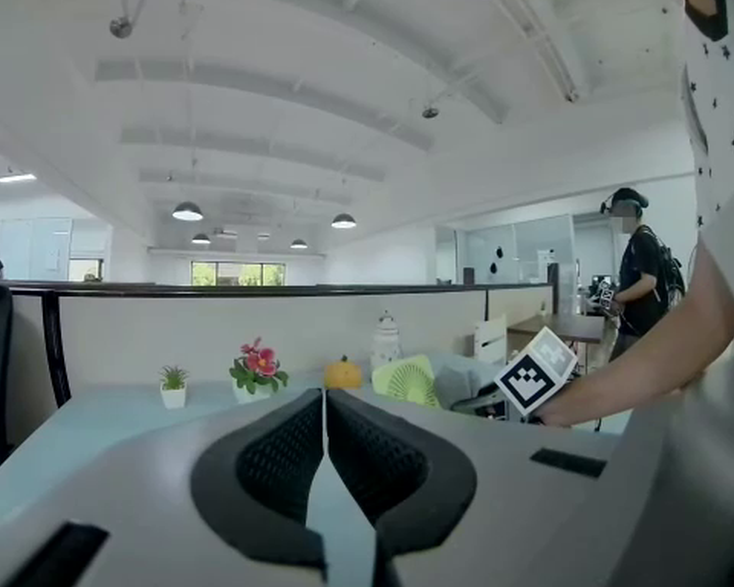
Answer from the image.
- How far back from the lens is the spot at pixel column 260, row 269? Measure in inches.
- around 218.2 in
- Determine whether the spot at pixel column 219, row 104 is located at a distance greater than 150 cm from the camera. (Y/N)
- Y
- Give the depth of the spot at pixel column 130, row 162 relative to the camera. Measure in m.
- around 2.520 m
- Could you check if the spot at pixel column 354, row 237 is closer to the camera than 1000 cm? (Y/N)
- Y
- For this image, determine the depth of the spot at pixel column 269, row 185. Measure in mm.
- around 4638 mm
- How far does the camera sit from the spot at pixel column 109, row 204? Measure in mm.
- around 2155 mm
